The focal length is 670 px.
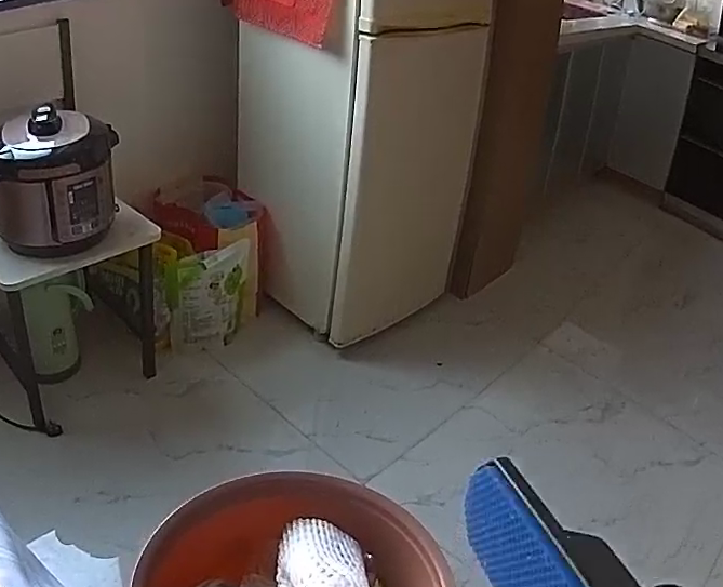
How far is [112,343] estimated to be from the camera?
170.0 cm

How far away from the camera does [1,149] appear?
3.712 feet

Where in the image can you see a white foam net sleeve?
(323, 579)

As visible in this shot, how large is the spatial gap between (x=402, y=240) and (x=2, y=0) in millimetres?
1152

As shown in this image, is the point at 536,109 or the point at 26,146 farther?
the point at 536,109

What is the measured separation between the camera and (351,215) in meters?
1.564

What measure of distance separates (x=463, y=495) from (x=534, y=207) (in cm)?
153.4

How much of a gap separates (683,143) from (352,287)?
195.1cm

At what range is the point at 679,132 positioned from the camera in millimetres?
2723

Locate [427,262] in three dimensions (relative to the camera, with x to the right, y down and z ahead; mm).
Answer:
(189, -87, 1893)

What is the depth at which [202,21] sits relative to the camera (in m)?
1.665

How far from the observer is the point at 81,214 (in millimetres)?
1231

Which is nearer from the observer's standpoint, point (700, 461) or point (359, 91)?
point (359, 91)

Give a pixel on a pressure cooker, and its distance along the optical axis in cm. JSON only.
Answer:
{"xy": [48, 179], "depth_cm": 115.3}

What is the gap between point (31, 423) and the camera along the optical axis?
1418 mm

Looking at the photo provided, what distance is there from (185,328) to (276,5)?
0.844 m

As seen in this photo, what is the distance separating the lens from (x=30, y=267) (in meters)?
1.229

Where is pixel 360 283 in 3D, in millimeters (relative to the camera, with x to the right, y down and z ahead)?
(-2, -25, 1703)

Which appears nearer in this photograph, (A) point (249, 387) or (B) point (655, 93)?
(A) point (249, 387)

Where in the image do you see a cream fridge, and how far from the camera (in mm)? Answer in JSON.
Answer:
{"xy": [386, 77], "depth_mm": 1409}
